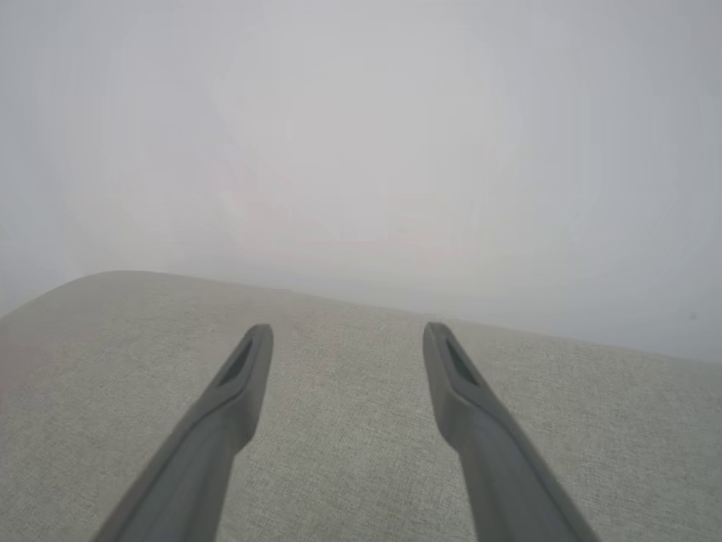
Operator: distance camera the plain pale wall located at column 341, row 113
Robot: Around 47.1 centimetres.
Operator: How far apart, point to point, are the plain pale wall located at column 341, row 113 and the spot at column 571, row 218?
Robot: Around 30.5 centimetres.
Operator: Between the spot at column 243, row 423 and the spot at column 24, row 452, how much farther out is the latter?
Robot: Around 18.9 centimetres.
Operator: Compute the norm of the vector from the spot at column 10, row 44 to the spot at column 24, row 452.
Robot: Around 69.4 centimetres.
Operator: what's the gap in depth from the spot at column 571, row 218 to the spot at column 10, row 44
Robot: Around 12.4 centimetres.
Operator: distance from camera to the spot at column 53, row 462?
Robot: Around 26.5 centimetres.
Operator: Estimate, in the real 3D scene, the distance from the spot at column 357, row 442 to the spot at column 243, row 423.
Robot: Around 20.1 centimetres.
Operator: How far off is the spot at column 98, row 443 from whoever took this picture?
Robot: Around 27.8 centimetres.
